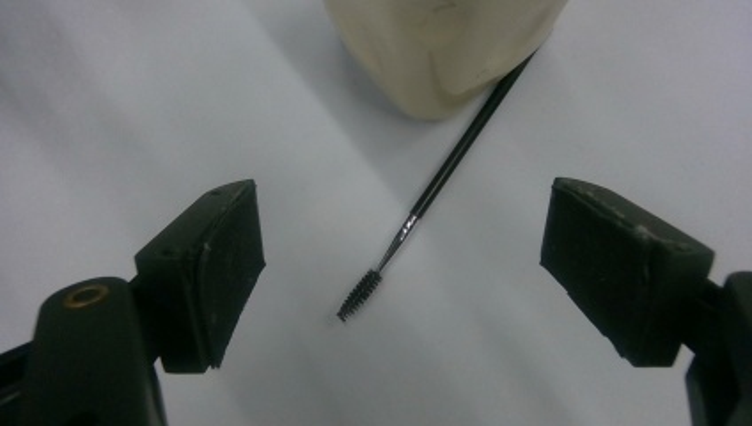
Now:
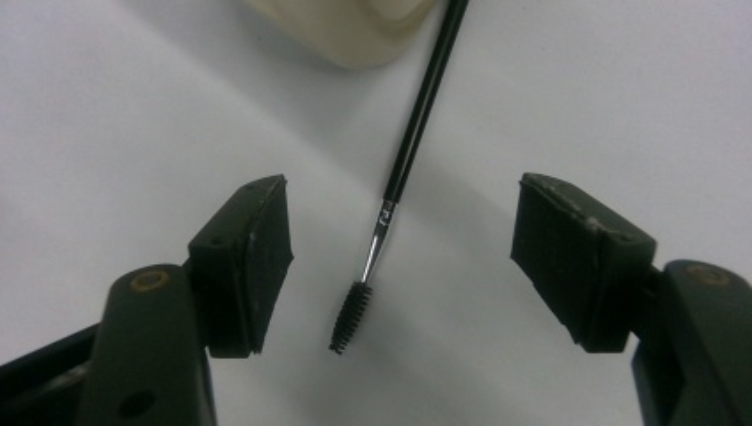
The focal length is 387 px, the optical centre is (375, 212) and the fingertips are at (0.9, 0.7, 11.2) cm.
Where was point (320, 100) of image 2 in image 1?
[384, 135]
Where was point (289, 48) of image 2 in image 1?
[373, 95]
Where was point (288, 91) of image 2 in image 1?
[363, 123]
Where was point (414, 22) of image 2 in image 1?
[464, 98]
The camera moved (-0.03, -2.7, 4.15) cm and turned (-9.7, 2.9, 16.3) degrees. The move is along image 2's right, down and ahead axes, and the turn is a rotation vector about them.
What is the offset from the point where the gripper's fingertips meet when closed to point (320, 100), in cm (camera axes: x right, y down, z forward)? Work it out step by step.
Same point in image 1: (384, 135)
Lens distortion: small
Corrected for the turn = (384, 135) rotated by (9.7, -2.9, -16.3) degrees = (332, 68)
Disparity in y = 68 − 100 = -32 px
Pixels from centre = 68 − 212 = -144 px
Depth = (focal length × move down − pixels from centre × move ahead) / disparity = (387 × (-2.7) − (-144) × 4.15) / (-32) = (-1044.9 − (-597.6)) / (-32) = -447.3 / (-32) = 14.0 cm
Right of the camera = (x − centre x) × depth / focal length = (320 − 375) × 14.0 / 387 = -2.0 cm
Down from the camera = (y − centre y) × depth / focal length = (100 − 212) × 14.0 / 387 = -4.1 cm
From the fingertips = (right, down, depth) − fingertips = (-2.0, -4.1, 14.0) − (0.9, 0.7, 11.2) = (-2.9, -4.8, 2.8) cm
If I closed now, would that point be between the fingertips? no
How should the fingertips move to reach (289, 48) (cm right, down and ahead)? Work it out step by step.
Same point in image 1: (373, 95)
Lens distortion: small, but the parallax is too slight for a reliable depth
Depth by eye ≈ 13.4 cm
Right of the camera = (x − centre x) × depth / focal length = (289 − 375) × 13.4 / 387 = -3.0 cm
Down from the camera = (y − centre y) × depth / focal length = (48 − 212) × 13.4 / 387 = -5.7 cm
From the fingertips = (right, down, depth) − fingertips = (-3.0, -5.7, 13.4) − (0.9, 0.7, 11.2) = (-3.9, -6.4, 2.2) cm
If I closed now, would that point be between the fingertips? no
